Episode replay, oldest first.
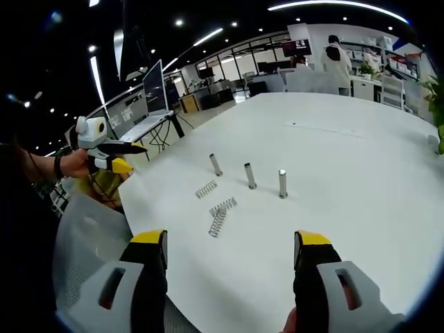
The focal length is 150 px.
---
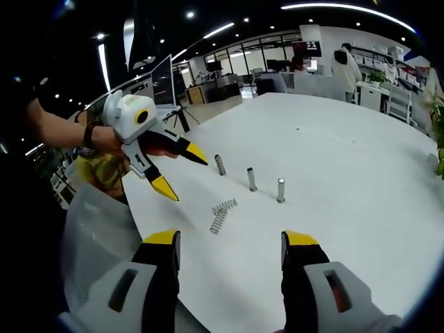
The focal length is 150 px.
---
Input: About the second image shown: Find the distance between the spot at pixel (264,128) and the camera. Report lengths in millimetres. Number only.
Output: 551
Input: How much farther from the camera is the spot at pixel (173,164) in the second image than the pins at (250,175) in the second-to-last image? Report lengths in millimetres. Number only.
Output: 221
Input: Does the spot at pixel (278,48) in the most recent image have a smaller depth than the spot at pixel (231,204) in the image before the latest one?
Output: no
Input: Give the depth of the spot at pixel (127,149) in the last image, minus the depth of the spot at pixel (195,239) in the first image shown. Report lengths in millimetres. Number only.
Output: -36
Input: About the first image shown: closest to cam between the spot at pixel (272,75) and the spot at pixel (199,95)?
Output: spot at pixel (272,75)
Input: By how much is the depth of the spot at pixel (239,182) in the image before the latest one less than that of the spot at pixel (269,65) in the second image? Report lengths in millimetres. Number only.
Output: 3873
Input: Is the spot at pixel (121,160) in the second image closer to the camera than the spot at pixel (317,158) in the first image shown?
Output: no
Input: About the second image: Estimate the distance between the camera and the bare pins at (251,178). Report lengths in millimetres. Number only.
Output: 296
